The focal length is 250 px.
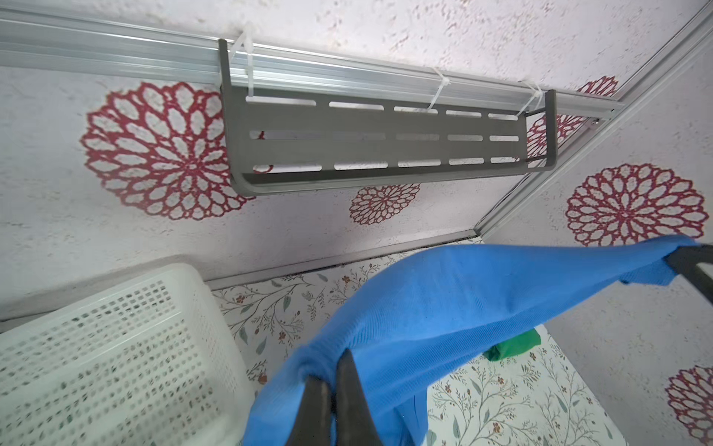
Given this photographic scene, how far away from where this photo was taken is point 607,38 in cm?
39.3

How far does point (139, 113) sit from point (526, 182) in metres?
0.851

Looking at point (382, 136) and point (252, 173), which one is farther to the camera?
point (382, 136)

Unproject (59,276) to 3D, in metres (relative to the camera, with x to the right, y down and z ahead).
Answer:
(-0.419, 0.078, 0.377)

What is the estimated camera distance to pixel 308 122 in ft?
0.864

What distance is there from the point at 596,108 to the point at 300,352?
668mm

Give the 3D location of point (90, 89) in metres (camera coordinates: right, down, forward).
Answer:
(-0.229, -0.115, 0.232)

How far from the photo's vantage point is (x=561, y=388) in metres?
0.559

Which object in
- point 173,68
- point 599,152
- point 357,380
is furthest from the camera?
point 599,152

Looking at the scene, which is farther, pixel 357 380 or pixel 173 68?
pixel 173 68

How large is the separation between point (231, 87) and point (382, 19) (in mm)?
169

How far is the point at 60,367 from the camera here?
0.376 meters

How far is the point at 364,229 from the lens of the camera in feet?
1.978

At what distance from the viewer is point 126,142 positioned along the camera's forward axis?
277mm

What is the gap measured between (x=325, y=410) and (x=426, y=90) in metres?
0.337

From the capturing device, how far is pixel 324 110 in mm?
269

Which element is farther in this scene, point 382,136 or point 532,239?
point 532,239

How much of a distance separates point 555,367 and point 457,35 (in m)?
0.707

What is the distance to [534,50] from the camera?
36.0 cm

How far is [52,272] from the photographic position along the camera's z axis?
1.205ft

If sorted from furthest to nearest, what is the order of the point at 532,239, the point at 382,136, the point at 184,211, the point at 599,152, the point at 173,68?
1. the point at 532,239
2. the point at 599,152
3. the point at 184,211
4. the point at 382,136
5. the point at 173,68

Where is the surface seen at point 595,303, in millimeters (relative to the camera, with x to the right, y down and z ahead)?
(646, 192, 622)

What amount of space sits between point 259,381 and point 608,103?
0.805 m
